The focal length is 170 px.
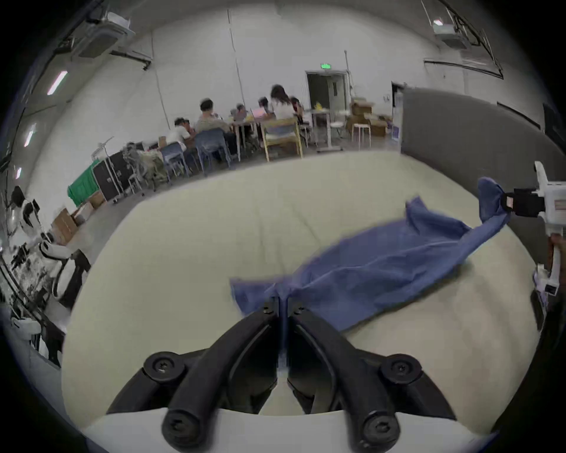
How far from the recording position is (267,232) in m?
0.476

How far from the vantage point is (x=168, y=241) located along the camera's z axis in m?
0.512

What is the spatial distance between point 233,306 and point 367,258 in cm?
29.3

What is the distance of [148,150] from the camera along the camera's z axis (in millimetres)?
2752

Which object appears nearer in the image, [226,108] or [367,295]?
[367,295]

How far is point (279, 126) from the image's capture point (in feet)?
7.208

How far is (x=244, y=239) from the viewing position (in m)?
0.464

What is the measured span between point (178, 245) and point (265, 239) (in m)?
0.307

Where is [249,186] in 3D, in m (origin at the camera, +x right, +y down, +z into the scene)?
(-0.156, -0.191, 0.757)

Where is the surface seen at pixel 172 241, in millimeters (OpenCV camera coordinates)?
(-389, 50, 510)

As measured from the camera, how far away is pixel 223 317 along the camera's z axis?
0.953 ft

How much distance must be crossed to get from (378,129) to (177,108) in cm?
631.3

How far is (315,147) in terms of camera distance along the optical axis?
126.25 inches

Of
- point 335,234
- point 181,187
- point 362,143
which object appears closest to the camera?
point 335,234

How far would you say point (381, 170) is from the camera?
0.733m

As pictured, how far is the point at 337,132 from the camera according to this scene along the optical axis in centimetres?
376.4

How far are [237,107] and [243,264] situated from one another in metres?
4.480

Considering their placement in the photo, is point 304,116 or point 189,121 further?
point 189,121

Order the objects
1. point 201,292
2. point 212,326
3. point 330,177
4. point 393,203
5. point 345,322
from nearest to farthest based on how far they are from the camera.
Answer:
point 345,322
point 212,326
point 201,292
point 393,203
point 330,177

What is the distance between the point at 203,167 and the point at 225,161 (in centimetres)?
84.7

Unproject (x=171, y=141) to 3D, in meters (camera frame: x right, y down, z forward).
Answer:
(-1.966, -1.512, 2.279)

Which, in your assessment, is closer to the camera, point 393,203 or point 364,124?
point 393,203

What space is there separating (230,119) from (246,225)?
3.939 meters
